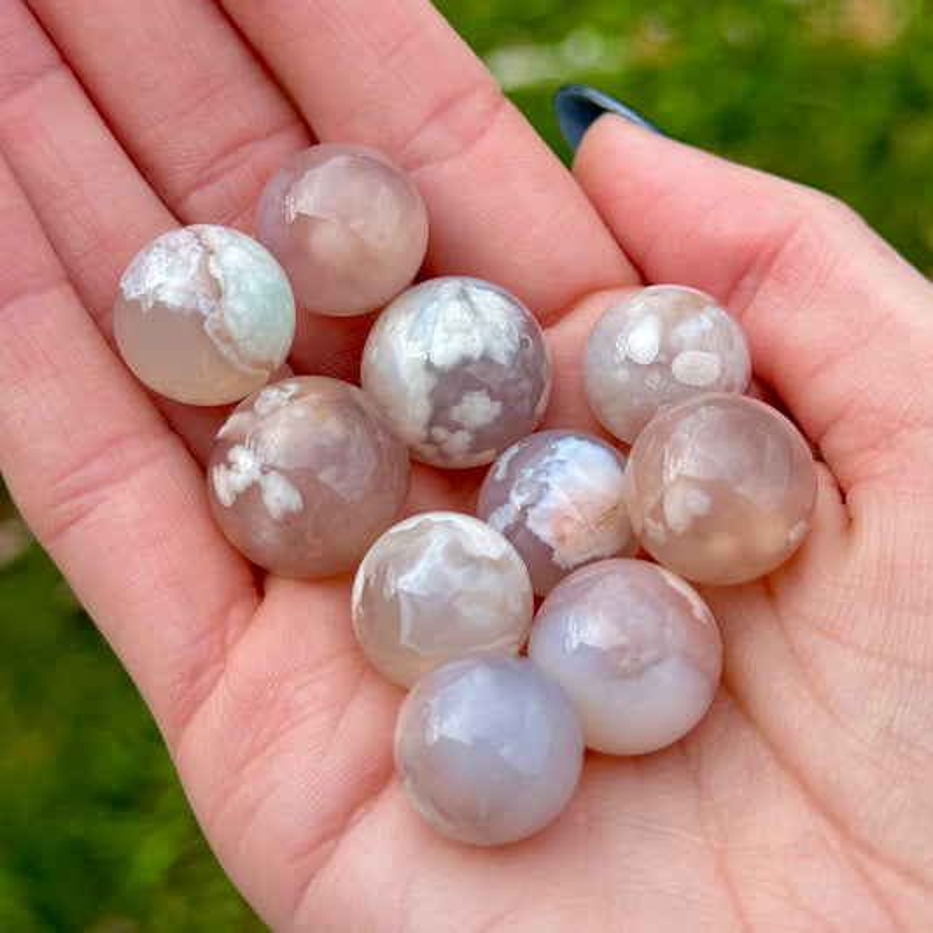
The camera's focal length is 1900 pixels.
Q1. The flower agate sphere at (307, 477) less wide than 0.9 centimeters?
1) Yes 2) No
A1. 2

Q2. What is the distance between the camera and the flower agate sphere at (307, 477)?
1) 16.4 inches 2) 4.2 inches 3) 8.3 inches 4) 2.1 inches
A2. 3

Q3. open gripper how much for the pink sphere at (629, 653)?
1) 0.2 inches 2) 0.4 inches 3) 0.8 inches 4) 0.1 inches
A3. 3

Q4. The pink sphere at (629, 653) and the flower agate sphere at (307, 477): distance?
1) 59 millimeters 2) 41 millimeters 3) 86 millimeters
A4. 2

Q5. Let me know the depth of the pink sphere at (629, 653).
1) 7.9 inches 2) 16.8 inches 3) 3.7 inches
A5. 1

